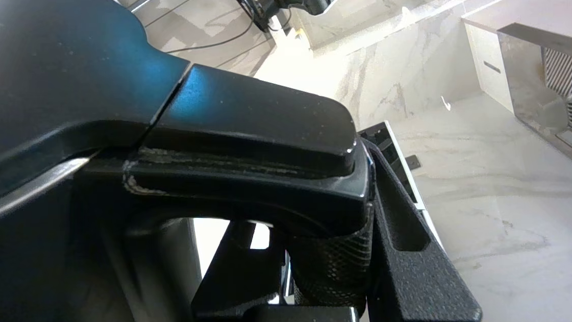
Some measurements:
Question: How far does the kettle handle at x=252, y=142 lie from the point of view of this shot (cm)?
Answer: 6.8 cm

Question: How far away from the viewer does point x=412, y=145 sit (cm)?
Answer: 135.7 cm

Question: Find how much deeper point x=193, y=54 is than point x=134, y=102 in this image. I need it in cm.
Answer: 136.7 cm

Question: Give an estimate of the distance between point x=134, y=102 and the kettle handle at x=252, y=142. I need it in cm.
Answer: 2.5 cm

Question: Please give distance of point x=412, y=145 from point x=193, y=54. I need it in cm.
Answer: 100.9 cm

